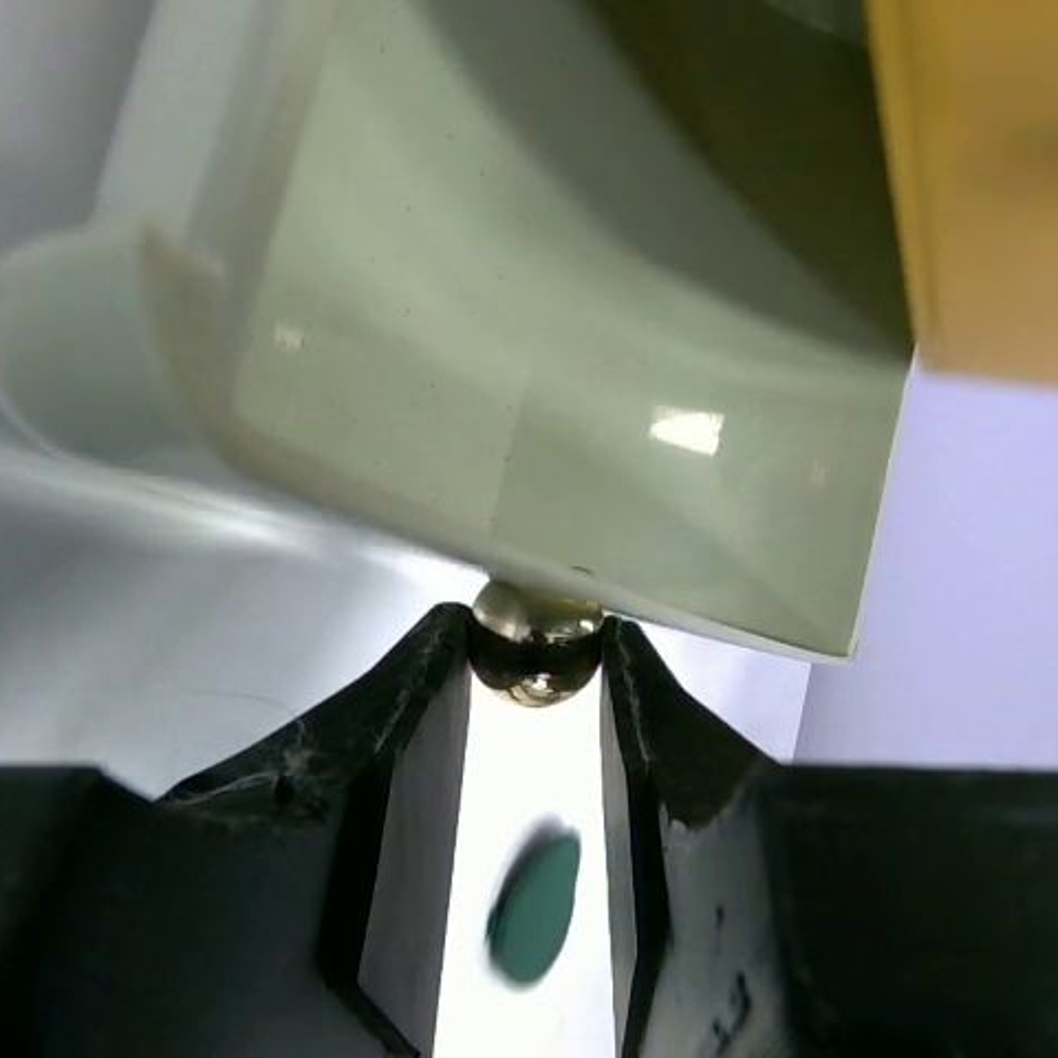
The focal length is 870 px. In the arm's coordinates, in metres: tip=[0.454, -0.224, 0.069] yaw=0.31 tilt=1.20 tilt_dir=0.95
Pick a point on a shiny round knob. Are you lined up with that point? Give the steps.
Shiny round knob: pixel (536, 640)
Spot straight below the gripper: (299, 587)
Offset right in the image ≈ -0.014 m (measured parallel to the ground, though from here the point appears right of the landing spot)
Offset up in the image ≈ 0.006 m (measured parallel to the ground, though from here the point appears below the landing spot)
Image right, in the arm's axes = (cos(yaw), sin(yaw)) = (cos(0.31), sin(0.31)) = (0.952, 0.305)
Image up, in the arm's axes = (-sin(yaw), cos(yaw)) = (-0.305, 0.952)
Move = offset right · image right + offset up · image up = -0.014 · (0.952, 0.305) + 0.006 · (-0.305, 0.952) = (-0.015, 0.001) m
Goal = tip + move = (0.454, -0.224) + (-0.015, 0.001) = (0.439, -0.223) m
Length of the move = √((-0.015)² + 0.001²) = 0.015 m
Lined up (within 0.02 m)? 0.015 < 0.02, so yes
